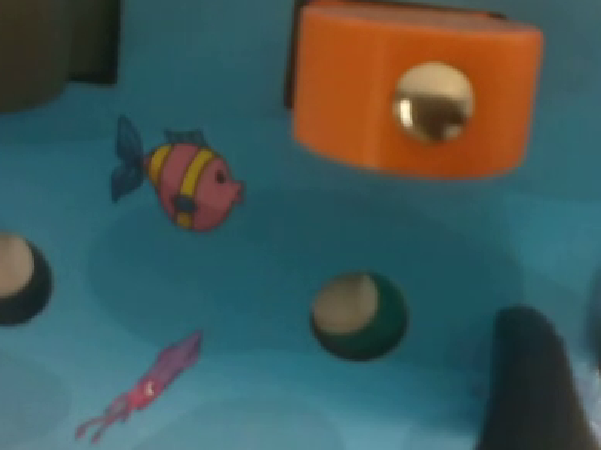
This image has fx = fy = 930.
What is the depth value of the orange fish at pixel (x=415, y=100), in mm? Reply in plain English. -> From the lens, the orange fish at pixel (x=415, y=100) is about 85 millimeters away.
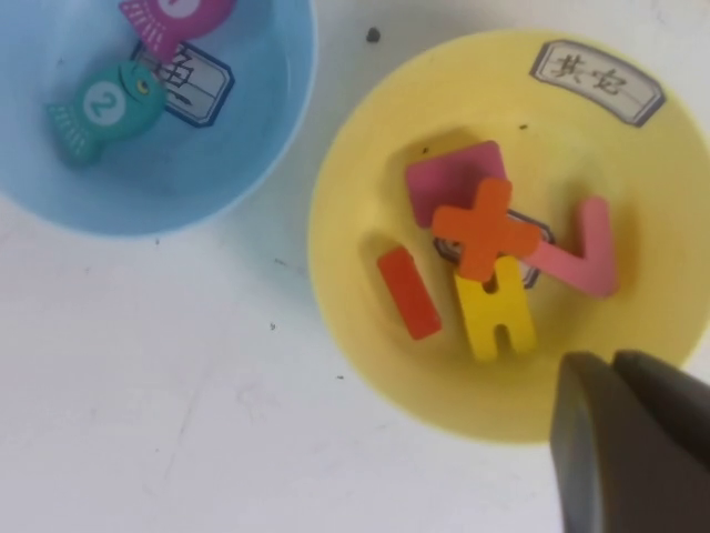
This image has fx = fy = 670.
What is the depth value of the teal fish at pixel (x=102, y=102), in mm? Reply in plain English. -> From the lens, the teal fish at pixel (x=102, y=102) is about 242 millimeters away.
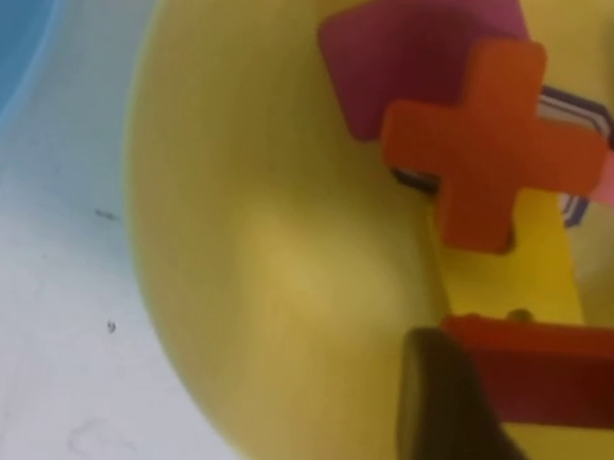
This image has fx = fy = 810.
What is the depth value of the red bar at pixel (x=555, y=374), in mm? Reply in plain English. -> From the lens, the red bar at pixel (x=555, y=374) is about 122 millimeters away.
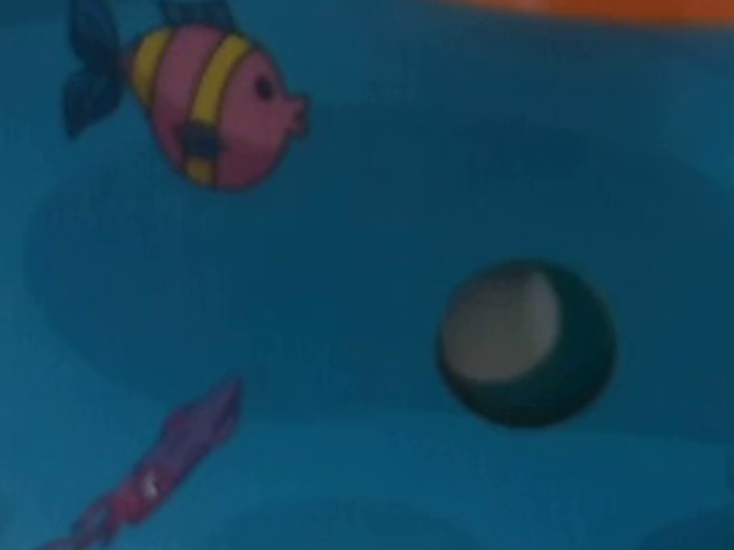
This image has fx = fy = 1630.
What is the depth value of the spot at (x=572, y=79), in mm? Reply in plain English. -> From the lens, the spot at (x=572, y=79) is about 104 millimeters away.
